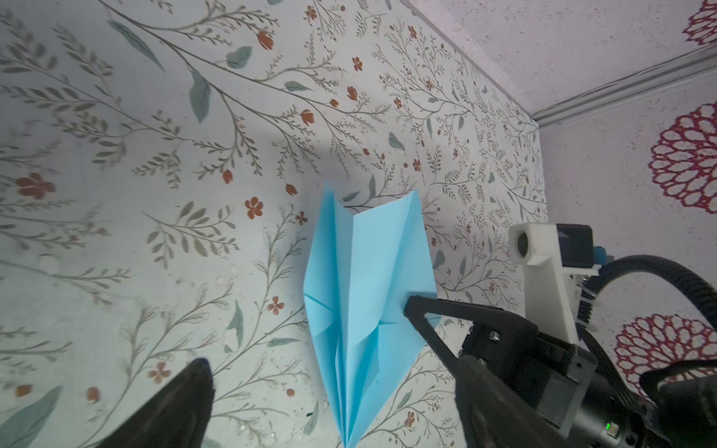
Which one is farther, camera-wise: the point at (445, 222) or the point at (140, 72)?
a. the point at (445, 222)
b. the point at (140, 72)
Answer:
a.
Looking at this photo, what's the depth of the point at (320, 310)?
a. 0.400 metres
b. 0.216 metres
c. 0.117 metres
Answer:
b.
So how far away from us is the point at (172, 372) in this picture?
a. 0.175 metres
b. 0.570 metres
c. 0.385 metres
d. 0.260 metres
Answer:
a.
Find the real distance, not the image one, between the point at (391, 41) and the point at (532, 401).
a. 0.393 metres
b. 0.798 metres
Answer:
a.
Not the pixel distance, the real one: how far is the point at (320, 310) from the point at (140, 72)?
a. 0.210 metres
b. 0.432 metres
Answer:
a.
